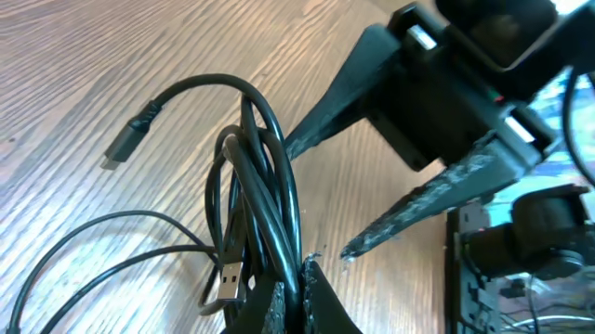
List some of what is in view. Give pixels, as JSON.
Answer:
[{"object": "USB plug", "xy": [229, 281]}, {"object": "small plug", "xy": [124, 147]}]

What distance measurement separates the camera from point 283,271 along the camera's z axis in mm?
79

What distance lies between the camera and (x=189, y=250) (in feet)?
0.893

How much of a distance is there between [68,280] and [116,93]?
0.606 feet

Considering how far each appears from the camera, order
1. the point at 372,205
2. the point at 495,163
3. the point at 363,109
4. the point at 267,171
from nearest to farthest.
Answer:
1. the point at 267,171
2. the point at 495,163
3. the point at 363,109
4. the point at 372,205

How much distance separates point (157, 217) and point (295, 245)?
225 mm

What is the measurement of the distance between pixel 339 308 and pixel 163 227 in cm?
24.7

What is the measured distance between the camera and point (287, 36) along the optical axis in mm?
499

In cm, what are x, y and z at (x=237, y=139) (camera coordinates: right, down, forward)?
(-2.1, -1.0, 10.5)

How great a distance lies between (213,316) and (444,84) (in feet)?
0.817

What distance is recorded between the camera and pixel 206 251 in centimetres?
27.9

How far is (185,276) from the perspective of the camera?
0.262 m

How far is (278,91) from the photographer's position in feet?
1.401

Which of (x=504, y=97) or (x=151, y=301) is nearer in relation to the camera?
(x=504, y=97)

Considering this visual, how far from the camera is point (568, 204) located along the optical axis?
1.042 ft

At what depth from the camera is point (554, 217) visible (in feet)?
1.038

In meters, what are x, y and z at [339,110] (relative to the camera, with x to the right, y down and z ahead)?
(0.021, -0.029, 0.154)

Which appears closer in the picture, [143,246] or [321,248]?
[143,246]
